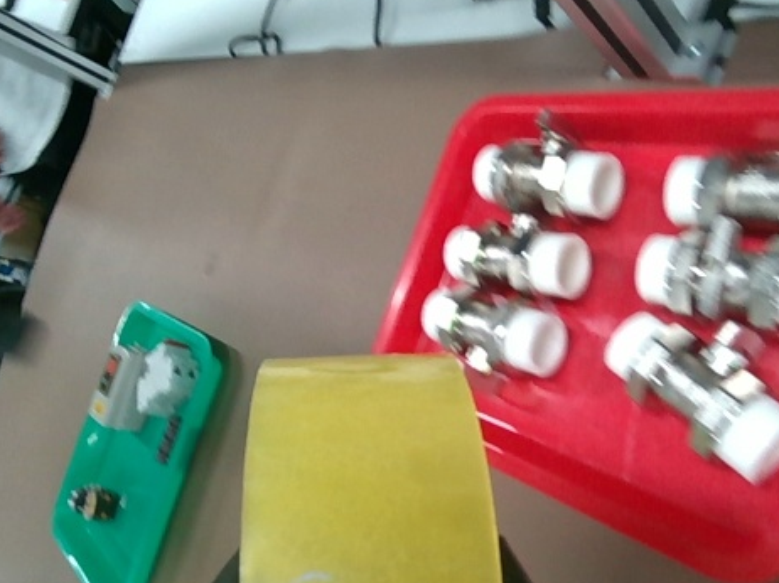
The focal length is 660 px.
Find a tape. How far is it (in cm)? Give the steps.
Position in the image: (368, 513)
Endpoints: (240, 542), (498, 542)
Size in pixels = 498 - 240 = 258 px
Real size ≈ 4.9 cm
Distance from the camera = focal length × real size / size in pixels = 660 × 4.9 / 258 = 12.5 cm
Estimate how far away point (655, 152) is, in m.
0.437
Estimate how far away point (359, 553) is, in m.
0.122
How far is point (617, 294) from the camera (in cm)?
42.7
